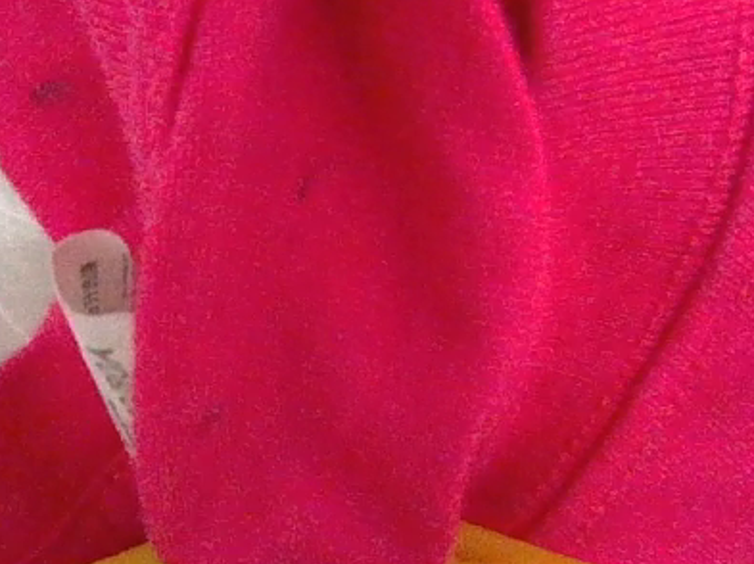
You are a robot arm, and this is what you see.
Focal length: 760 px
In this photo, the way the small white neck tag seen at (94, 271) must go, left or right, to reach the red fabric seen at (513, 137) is right.
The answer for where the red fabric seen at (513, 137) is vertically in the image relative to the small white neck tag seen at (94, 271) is up.
